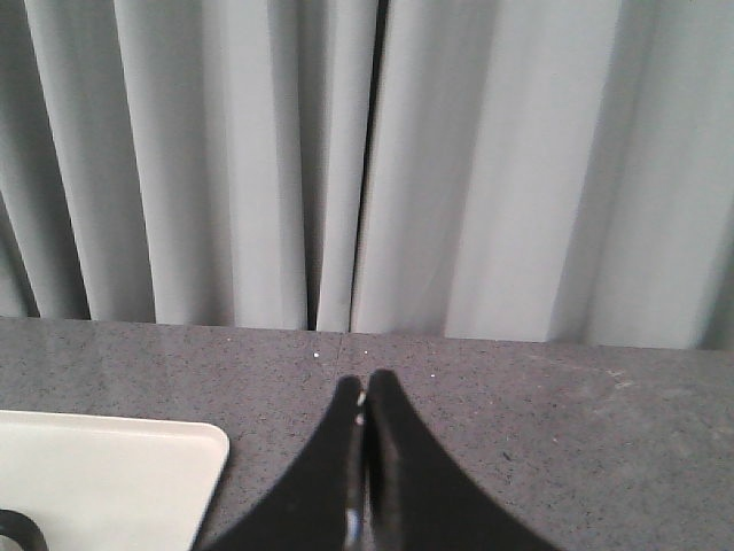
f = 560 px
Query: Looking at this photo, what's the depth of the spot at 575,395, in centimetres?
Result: Approximately 58.8 centimeters
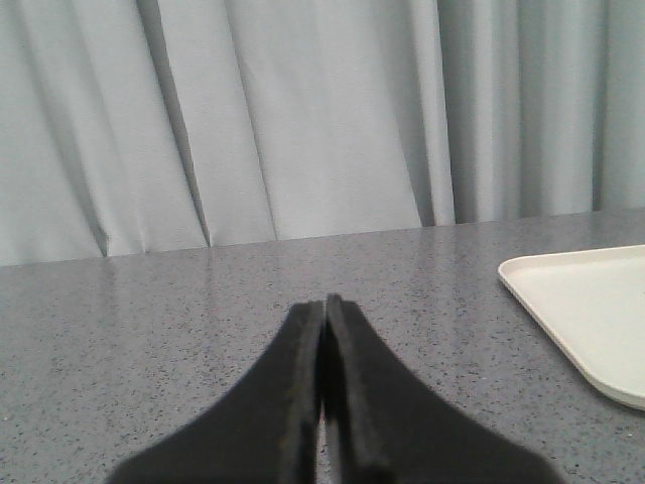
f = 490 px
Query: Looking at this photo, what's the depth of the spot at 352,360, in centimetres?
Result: Approximately 8.7 centimeters
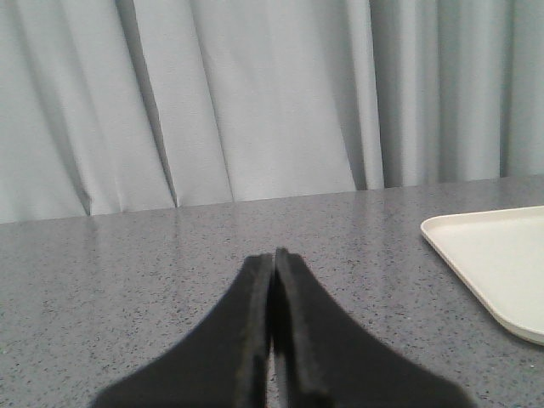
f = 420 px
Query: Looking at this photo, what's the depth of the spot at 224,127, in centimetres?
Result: Approximately 63.0 centimeters
